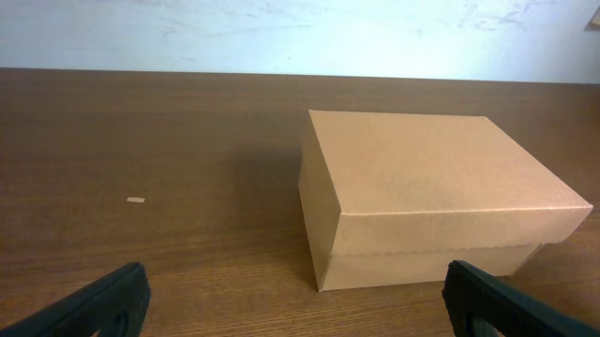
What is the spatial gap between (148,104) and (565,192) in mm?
510

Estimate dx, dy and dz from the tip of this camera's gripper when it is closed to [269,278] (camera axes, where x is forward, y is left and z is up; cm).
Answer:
(16.8, 2.6, -6.1)

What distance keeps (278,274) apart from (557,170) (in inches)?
17.67

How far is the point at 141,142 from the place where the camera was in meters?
0.39

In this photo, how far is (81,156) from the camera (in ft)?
1.17

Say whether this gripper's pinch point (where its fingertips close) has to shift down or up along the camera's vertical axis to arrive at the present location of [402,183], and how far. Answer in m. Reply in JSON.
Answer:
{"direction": "up", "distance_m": 0.024}

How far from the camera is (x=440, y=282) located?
0.918 ft

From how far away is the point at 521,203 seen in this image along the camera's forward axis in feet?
0.72

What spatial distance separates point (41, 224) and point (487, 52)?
83.2 centimetres

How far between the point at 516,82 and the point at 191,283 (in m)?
0.83

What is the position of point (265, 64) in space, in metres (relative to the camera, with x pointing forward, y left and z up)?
(0.593, 0.068, 0.205)

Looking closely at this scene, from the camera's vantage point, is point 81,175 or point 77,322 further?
point 81,175

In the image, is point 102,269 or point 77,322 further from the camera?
point 102,269

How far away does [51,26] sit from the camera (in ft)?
1.59

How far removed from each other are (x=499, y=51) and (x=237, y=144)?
64.4 centimetres

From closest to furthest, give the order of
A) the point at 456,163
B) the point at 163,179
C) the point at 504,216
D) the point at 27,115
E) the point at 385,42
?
1. the point at 504,216
2. the point at 456,163
3. the point at 163,179
4. the point at 27,115
5. the point at 385,42

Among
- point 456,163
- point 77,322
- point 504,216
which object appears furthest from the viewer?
point 456,163

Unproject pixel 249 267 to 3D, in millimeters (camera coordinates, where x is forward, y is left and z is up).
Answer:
(270, 45, -87)

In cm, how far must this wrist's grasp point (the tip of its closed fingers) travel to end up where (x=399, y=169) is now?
16.1

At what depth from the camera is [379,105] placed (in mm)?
548

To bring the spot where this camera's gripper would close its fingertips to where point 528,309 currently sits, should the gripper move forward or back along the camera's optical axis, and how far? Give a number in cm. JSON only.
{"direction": "back", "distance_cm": 3.1}

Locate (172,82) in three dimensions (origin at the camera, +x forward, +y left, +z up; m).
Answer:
(0.530, 0.223, 0.151)

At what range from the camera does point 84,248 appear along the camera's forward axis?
0.27 metres

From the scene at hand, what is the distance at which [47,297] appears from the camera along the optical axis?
0.752ft

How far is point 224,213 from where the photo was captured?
313 mm

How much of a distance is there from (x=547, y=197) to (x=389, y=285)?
14.1 centimetres

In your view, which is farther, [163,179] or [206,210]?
[163,179]
